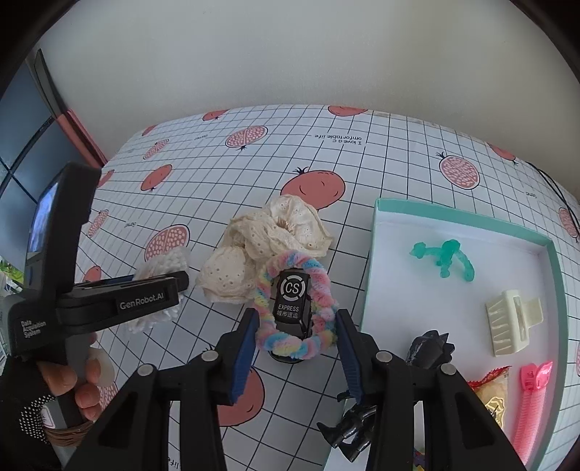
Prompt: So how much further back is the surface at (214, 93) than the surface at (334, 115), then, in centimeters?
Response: 12.1 cm

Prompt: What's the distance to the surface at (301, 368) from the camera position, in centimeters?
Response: 15.1 cm

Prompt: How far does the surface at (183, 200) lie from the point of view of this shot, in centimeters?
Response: 26.9 cm

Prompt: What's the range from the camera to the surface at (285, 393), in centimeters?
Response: 14.3 cm

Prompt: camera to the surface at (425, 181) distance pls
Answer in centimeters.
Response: 21.4 cm

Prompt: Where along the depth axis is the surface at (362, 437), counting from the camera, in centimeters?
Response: 9.6 cm

